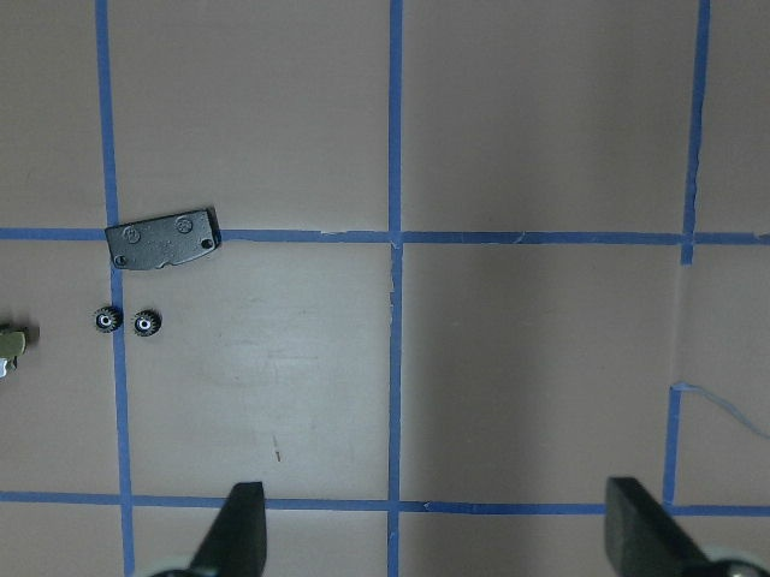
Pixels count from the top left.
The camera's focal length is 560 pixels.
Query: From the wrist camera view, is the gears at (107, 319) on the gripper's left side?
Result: yep
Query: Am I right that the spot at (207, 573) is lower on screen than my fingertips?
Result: Yep.
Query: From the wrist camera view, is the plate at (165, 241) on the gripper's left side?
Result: yep
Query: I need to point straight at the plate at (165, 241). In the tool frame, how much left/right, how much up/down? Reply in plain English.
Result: To line the gripper up with the plate at (165, 241) in its own frame, it should move 20.0 cm to the left and 6.4 cm up.
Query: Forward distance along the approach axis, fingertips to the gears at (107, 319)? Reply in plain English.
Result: The remaining forward travel before the fingers are even with the gears at (107, 319) is 31.6 cm.
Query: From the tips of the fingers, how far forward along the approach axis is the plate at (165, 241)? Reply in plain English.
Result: The fingertips would draw even with the plate at (165, 241) after a forward move of 31.1 cm.
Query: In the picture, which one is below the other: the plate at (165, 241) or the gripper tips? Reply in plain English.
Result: The gripper tips appear below the plate at (165, 241) in the picture.
